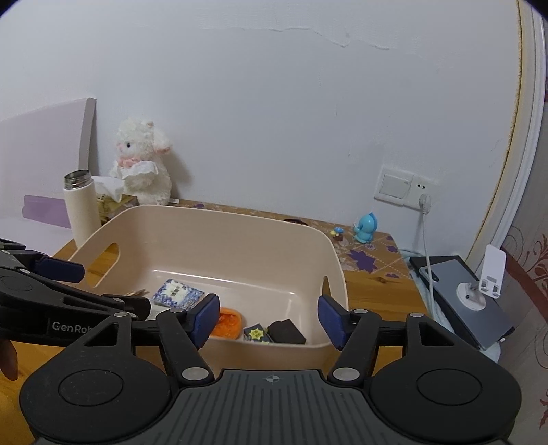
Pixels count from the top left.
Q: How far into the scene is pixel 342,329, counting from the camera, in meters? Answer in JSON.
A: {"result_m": 0.098}
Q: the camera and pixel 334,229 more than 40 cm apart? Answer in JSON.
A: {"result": true}
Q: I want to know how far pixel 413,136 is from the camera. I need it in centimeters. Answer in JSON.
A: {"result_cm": 50.6}
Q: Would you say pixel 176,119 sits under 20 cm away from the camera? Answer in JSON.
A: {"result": false}
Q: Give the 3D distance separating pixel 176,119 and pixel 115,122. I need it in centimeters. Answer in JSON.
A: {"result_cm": 19.7}
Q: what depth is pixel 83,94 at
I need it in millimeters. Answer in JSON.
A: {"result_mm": 493}
